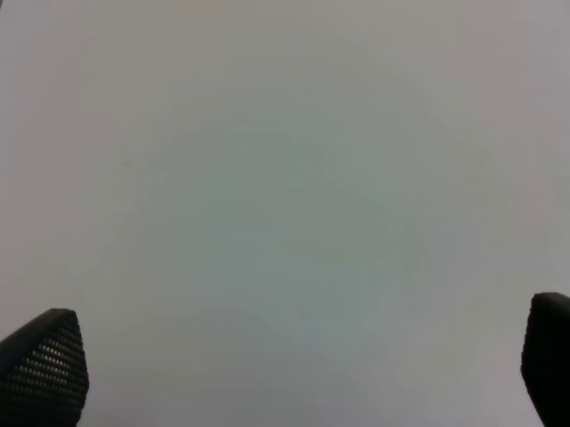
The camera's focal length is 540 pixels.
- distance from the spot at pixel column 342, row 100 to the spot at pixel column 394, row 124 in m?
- Estimated: 0.051 metres.
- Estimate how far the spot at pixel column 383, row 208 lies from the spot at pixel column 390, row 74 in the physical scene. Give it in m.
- 0.145 metres or so.
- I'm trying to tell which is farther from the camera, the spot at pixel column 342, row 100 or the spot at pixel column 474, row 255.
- My answer is the spot at pixel column 342, row 100.
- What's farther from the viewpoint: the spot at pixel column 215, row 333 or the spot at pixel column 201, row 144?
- It's the spot at pixel column 201, row 144.
